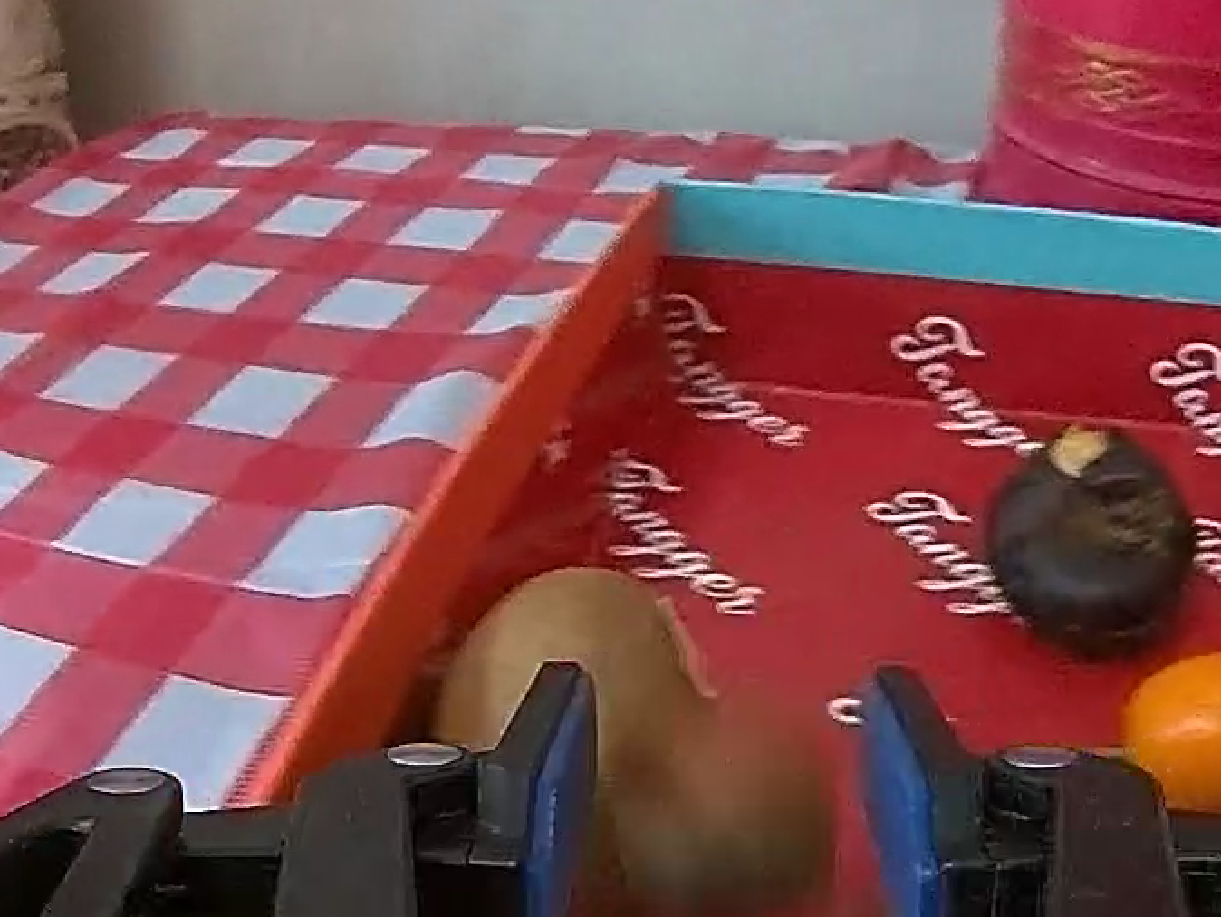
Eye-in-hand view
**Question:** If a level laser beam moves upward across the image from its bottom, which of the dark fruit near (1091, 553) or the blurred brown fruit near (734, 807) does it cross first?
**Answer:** The blurred brown fruit

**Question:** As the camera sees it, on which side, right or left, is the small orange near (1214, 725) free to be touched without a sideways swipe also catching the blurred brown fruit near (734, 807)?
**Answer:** Right

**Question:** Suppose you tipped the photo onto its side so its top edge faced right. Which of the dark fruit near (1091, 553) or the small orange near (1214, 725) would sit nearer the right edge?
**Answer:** The dark fruit

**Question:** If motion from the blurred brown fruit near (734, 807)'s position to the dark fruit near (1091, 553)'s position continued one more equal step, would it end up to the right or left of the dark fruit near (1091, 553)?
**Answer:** Right

